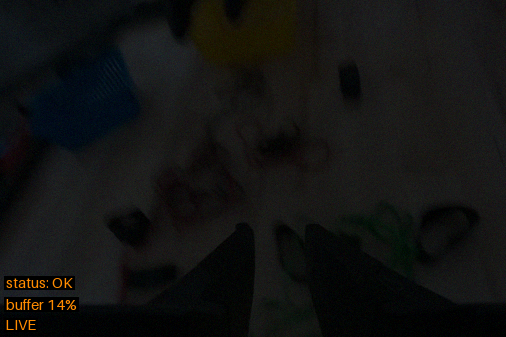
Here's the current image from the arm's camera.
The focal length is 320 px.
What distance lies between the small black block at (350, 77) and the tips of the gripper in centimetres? roughly 29.4 centimetres
